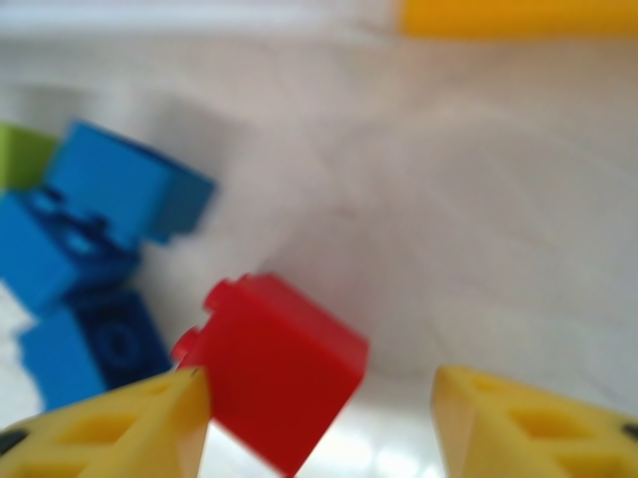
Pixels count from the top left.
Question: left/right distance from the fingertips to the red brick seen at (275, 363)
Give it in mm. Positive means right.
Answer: -10

